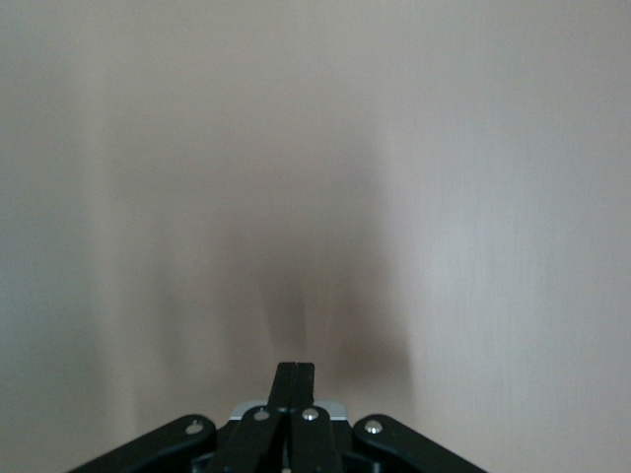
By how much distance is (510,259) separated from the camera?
15.5 cm

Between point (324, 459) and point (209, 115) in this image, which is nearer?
point (324, 459)

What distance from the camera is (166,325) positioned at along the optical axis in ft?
0.570

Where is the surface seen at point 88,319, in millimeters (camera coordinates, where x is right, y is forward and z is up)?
(-109, 179, -37)

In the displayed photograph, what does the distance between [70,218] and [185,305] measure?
0.232 feet

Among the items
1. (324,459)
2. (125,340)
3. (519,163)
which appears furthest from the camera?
(125,340)

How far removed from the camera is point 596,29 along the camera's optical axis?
15.1cm

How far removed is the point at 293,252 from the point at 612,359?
0.442 ft

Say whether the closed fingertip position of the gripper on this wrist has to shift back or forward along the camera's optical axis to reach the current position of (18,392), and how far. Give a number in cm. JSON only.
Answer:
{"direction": "forward", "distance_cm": 1.9}

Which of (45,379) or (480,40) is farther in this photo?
(45,379)

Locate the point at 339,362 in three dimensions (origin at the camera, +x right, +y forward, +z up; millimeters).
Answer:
(9, 162, -52)

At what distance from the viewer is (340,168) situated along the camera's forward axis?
6.46 inches

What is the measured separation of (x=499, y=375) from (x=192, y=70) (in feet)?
0.616

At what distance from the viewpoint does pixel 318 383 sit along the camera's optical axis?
0.539ft

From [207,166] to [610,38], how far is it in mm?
173

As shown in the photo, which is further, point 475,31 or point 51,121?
point 51,121

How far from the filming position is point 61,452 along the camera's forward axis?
18.0 cm

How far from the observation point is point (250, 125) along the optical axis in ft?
0.556

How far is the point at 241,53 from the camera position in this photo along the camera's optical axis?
170mm

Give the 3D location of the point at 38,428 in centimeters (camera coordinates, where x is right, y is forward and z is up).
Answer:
(-13.4, 18.2, -9.0)

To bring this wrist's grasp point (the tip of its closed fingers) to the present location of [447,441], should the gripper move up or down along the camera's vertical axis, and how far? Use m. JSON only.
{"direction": "down", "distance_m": 0.021}

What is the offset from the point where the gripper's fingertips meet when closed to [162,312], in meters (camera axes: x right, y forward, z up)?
(-0.061, 0.010, 0.029)

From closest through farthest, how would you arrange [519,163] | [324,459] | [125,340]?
1. [324,459]
2. [519,163]
3. [125,340]

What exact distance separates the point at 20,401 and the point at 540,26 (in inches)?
11.35

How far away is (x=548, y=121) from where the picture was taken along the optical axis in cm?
15.3

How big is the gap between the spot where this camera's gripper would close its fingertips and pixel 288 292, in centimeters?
4.0

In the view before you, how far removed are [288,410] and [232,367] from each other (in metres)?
0.055
